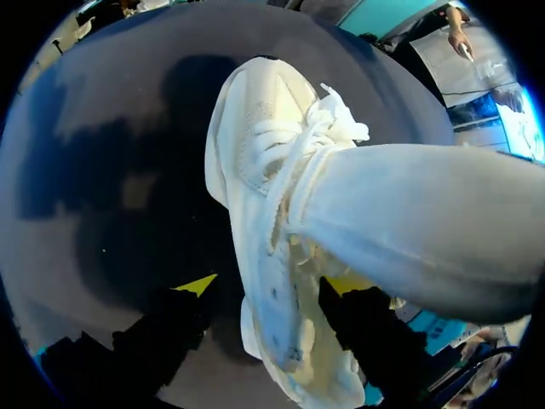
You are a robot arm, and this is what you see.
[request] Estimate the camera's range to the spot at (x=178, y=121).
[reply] Roughly 5.4 inches from the viewpoint.
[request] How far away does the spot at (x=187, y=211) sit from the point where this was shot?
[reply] 5.5 inches.
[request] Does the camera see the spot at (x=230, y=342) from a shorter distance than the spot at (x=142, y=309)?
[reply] No.
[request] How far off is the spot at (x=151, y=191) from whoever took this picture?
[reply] Depth: 5.1 inches.
